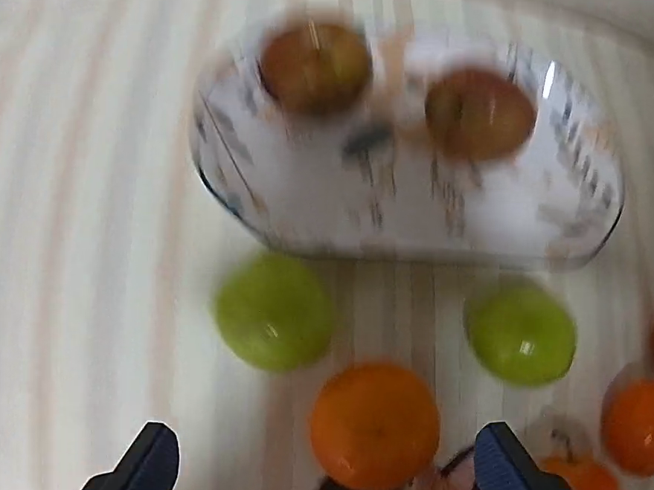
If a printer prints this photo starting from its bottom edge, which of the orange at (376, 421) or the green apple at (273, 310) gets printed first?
The orange.
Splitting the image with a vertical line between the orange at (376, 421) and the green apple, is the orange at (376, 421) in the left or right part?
Right.
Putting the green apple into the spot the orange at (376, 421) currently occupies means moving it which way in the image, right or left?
Right.
